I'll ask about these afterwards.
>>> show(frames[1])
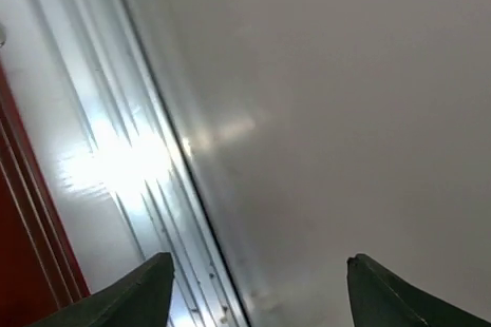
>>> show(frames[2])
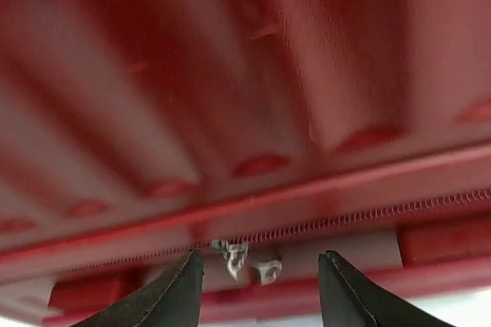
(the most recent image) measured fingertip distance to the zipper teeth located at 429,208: 60 mm
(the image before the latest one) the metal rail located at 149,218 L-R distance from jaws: 107 mm to the left
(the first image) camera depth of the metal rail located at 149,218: 392 mm
